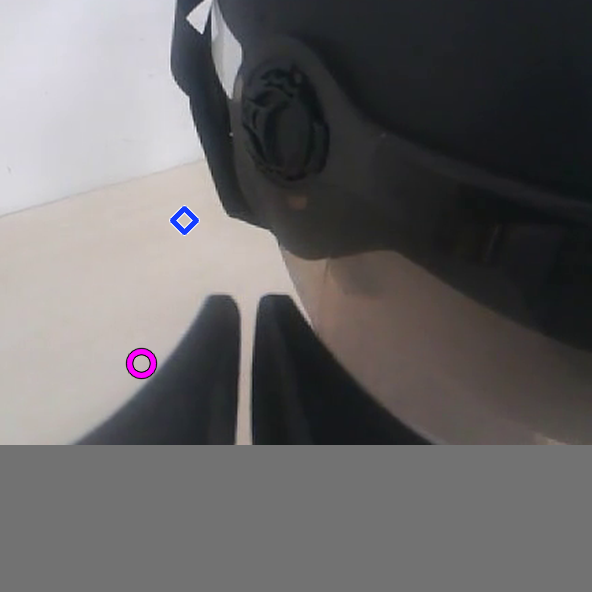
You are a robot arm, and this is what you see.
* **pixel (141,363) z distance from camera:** 45.2 cm
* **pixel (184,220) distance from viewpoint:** 58.1 cm
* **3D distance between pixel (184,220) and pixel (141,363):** 16.1 cm
